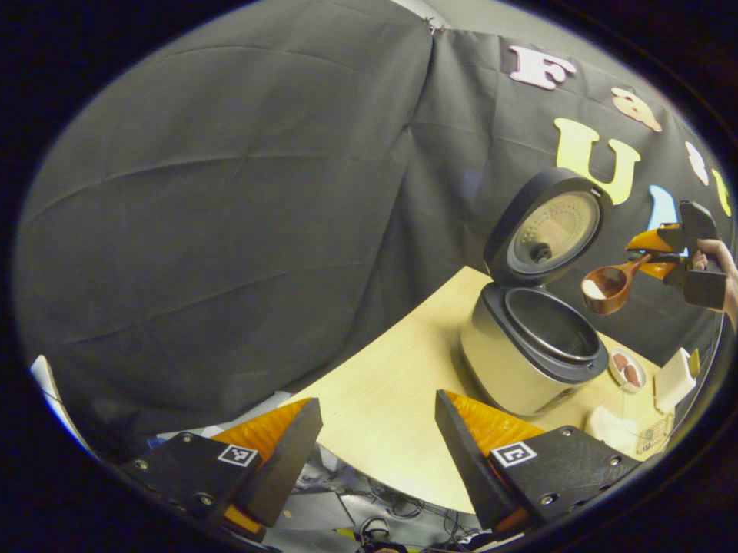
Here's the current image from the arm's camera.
The range from the camera to pixel (327, 245) is 820 millimetres.
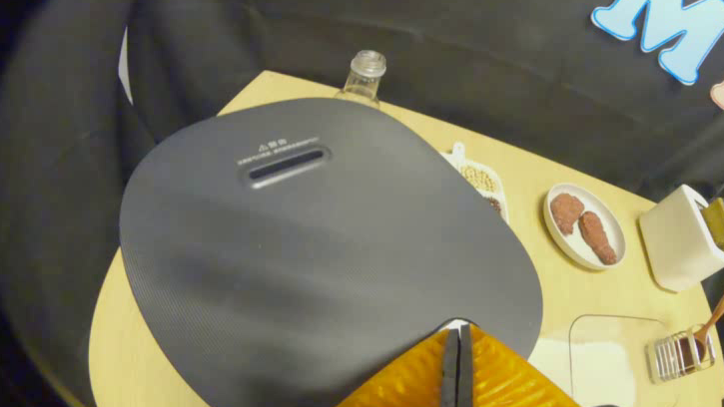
The range from the camera to pixel (661, 14) is 329 millimetres.
